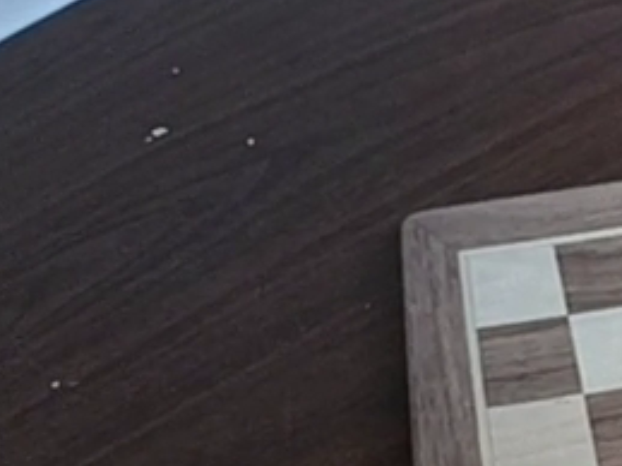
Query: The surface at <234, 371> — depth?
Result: 308 mm
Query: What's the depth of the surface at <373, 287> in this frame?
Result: 314 mm
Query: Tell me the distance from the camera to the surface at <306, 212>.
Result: 348 mm
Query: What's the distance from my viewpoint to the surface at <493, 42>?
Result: 387 mm
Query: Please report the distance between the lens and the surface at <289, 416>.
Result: 289 mm
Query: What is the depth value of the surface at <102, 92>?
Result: 446 mm
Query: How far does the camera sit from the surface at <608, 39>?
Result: 368 mm
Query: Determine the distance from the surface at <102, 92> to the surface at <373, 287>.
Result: 219 mm
